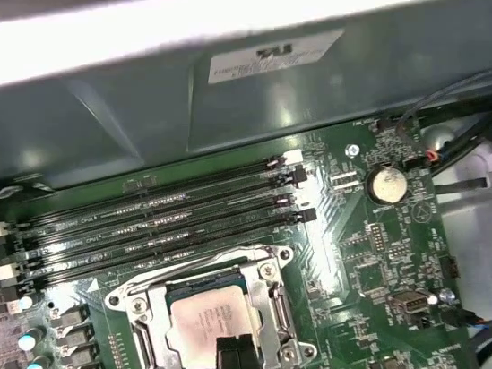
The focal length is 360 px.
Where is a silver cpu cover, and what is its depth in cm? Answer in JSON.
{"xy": [226, 294], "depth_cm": 18.4}
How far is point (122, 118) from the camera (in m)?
0.10
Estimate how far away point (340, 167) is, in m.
0.20
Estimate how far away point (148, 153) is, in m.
0.16
